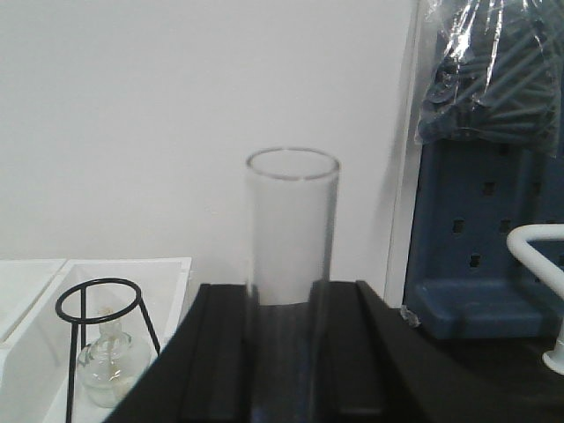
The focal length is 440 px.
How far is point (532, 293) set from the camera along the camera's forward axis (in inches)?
25.14

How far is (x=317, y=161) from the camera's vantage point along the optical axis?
0.344ft

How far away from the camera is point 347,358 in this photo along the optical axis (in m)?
0.086

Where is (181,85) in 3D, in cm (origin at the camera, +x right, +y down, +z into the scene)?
(-12.9, -14.8, 56.4)

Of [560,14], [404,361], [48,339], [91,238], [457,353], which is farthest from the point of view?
[91,238]

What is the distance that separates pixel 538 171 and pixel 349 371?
63.8 cm

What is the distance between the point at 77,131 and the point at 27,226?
0.507ft

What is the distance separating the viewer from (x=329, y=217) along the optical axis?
0.100 metres

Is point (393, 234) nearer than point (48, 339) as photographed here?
No

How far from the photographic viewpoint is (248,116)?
23.01 inches

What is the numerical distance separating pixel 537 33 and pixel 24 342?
63.6 cm

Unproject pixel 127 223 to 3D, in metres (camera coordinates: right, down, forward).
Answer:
(-0.217, 0.034, 0.615)

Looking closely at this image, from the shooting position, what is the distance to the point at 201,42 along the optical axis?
0.550 m

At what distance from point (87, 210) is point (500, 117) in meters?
0.544

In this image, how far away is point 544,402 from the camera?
0.507 m

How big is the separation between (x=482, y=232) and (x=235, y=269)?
36.5cm

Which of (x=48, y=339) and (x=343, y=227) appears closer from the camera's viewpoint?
(x=48, y=339)

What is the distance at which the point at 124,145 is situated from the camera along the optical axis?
0.582 m

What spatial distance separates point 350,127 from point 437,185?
0.146 m

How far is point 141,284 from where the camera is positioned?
564 millimetres

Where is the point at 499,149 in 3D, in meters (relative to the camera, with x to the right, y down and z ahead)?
(0.296, -0.069, 0.599)

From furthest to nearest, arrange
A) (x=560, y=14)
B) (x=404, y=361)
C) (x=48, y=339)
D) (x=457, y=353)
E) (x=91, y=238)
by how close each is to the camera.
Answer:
(x=91, y=238)
(x=457, y=353)
(x=560, y=14)
(x=48, y=339)
(x=404, y=361)

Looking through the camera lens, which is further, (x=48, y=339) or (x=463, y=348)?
(x=463, y=348)
